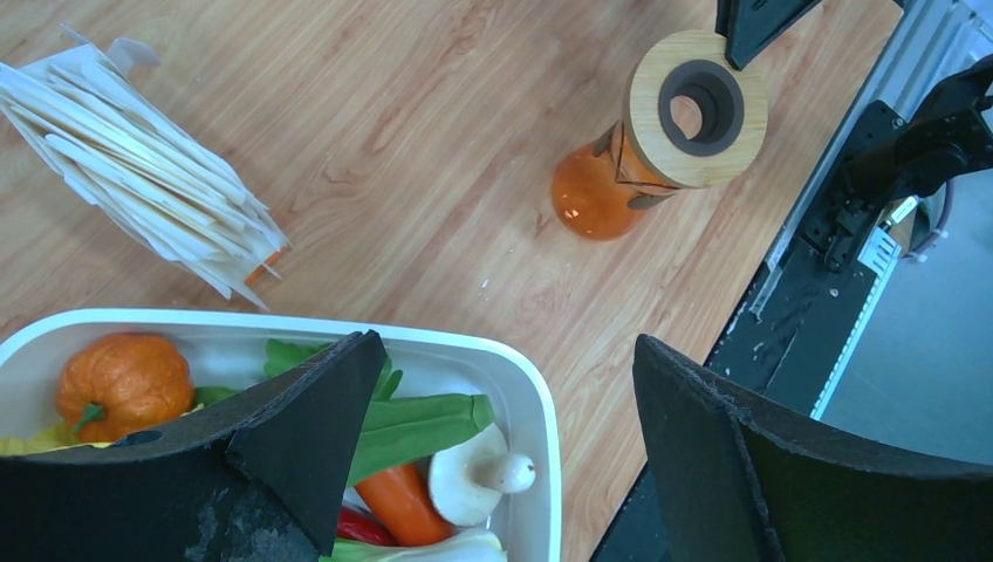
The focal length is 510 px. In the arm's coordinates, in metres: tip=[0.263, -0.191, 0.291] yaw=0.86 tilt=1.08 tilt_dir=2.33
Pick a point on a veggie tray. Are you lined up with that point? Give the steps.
Veggie tray: at (453, 494)
Spot straight below the gripper: (438, 365)
Offset right in the picture ≈ 0.011 m
Offset up in the picture ≈ -0.093 m
Picture right, in the arm's axes = (cos(yaw), sin(yaw)) = (cos(0.86), sin(0.86)) = (0.652, 0.758)
Picture up, in the arm's axes = (-sin(yaw), cos(yaw)) = (-0.758, 0.652)
Move = offset right * picture right + offset up * picture up = 0.011 * (0.652, 0.758) + (-0.093) * (-0.758, 0.652) = (0.078, -0.052) m
New position = tip + move = (0.263, -0.191) + (0.078, -0.052) = (0.341, -0.243) m
Distance to move = sqrt(0.078^2 + (-0.052)^2) = 0.094 m
Lined up (within 0.02 m)? 0.094 >= 0.02, so no
